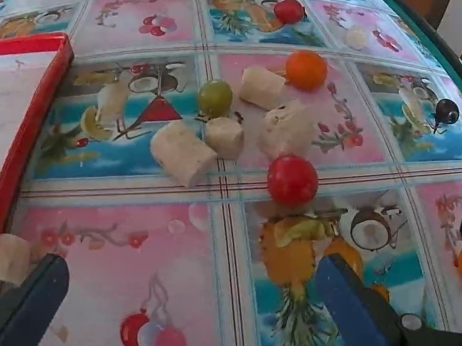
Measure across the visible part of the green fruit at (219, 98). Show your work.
Actual size ≈ 2.5 cm
Edge pixels: (197, 98), (232, 98)
Size in pixels = 232 - 197 = 35 px
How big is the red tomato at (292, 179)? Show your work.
Actual size ≈ 3.0 cm
Edge pixels: (292, 155), (292, 207)
Size in pixels = 207 - 155 = 52 px
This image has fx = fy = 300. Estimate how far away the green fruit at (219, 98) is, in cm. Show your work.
Depth = focal length * actual size / size in pixels = 300 * 2.5 / 35 = 21.4 cm
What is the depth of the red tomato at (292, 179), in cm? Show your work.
Depth = focal length * actual size / size in pixels = 300 * 3.0 / 52 = 17.3 cm
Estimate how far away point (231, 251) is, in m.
0.167
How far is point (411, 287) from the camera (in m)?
0.148
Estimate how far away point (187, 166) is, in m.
0.174
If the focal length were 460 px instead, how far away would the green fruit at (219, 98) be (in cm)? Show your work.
Depth = focal length * actual size / size in pixels = 460 * 2.5 / 35 = 32.9 cm
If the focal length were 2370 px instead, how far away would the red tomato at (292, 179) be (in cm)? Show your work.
Depth = focal length * actual size / size in pixels = 2370 * 3.0 / 52 = 136.7 cm
